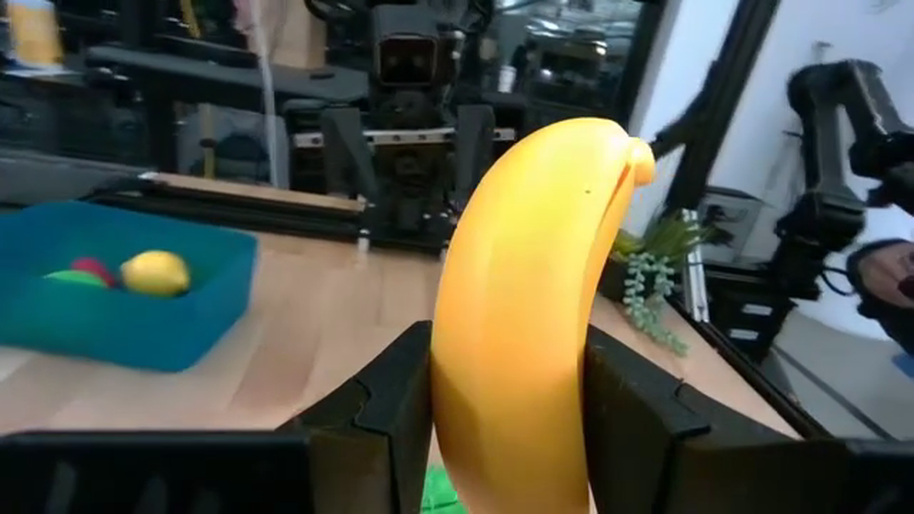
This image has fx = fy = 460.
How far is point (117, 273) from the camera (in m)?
0.409
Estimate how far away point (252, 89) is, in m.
0.806
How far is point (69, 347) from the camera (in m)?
0.317
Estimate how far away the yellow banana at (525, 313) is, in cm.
8.6
